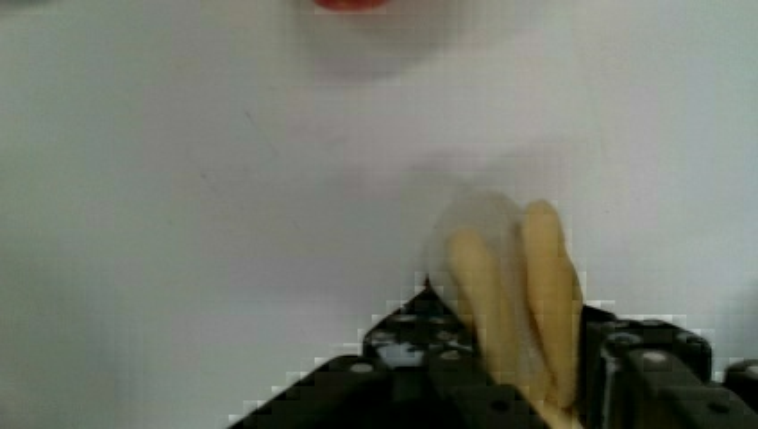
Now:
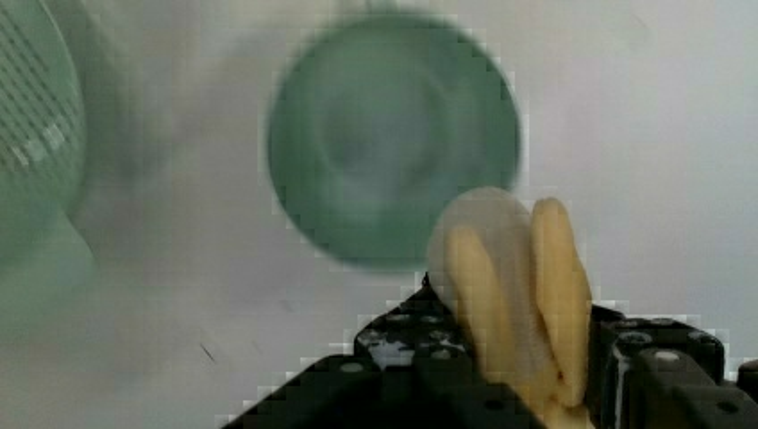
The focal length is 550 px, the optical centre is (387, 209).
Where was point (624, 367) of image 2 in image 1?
on the gripper
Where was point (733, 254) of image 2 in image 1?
out of view
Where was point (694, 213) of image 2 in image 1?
out of view
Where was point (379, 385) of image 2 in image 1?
on the gripper
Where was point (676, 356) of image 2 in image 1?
on the gripper
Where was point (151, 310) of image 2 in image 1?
out of view
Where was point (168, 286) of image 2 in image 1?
out of view
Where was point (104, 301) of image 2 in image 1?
out of view
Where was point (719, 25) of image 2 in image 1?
out of view
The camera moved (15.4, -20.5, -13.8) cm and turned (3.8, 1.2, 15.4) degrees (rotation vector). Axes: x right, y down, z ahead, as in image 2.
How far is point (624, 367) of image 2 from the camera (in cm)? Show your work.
Match in image 1: it moves with the camera, so can't triangulate
Depth ≈ 12.1 cm
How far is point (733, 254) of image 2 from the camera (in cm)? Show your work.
Match in image 1: out of view, so can't triangulate
Depth ≈ 32.6 cm
